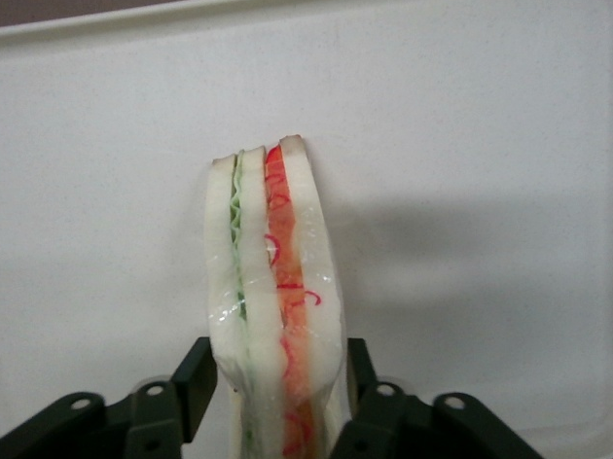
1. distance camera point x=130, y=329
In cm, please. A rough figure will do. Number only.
21
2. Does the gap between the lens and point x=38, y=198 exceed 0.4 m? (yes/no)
no
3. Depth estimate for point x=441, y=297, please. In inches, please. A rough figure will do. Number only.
8
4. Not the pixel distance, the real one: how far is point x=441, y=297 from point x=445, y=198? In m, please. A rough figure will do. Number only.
0.05
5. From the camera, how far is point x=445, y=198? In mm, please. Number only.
194
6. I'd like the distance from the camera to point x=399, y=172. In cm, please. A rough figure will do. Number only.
19
